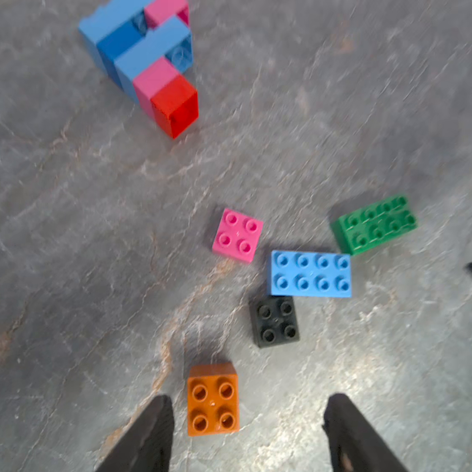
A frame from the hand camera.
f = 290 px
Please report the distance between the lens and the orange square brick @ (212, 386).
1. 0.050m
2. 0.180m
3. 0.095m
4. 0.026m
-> 2.
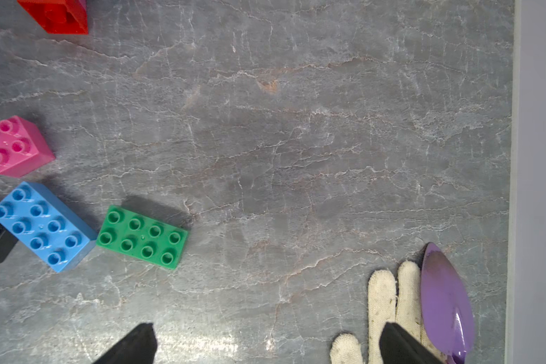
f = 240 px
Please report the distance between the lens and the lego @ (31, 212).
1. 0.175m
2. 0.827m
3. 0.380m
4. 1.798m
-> 1.
